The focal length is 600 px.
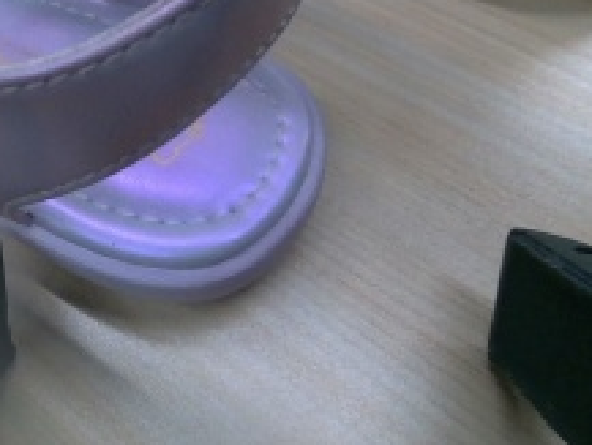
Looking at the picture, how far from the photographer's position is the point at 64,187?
0.069 meters

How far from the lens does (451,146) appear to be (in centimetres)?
12.9

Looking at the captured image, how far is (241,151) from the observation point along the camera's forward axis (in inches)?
4.23

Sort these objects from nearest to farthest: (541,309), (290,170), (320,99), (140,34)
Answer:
1. (140,34)
2. (541,309)
3. (290,170)
4. (320,99)

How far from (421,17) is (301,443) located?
0.102 m

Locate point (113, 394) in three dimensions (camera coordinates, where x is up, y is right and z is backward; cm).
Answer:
(-2.9, -3.0, -9.4)

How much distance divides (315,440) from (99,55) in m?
0.068

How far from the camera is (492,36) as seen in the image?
5.76 inches

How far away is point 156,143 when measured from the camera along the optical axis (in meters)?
0.069

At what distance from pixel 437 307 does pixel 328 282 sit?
0.064 ft

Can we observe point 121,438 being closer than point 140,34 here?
No

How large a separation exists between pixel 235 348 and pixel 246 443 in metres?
0.016

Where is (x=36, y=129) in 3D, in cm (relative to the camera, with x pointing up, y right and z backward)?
(1.0, -2.9, -6.2)

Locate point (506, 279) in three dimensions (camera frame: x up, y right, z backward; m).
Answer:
(-0.008, 0.029, -0.091)

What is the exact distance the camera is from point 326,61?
136mm

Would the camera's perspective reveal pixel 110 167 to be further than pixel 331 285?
No

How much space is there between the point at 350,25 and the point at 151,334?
86 mm

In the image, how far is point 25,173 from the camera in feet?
0.219

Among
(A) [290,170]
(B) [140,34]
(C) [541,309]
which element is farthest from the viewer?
(A) [290,170]

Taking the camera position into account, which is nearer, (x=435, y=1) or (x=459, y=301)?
(x=459, y=301)

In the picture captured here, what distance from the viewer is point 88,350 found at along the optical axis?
9.7cm

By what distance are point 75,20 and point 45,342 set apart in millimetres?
64

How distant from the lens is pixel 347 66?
0.446ft
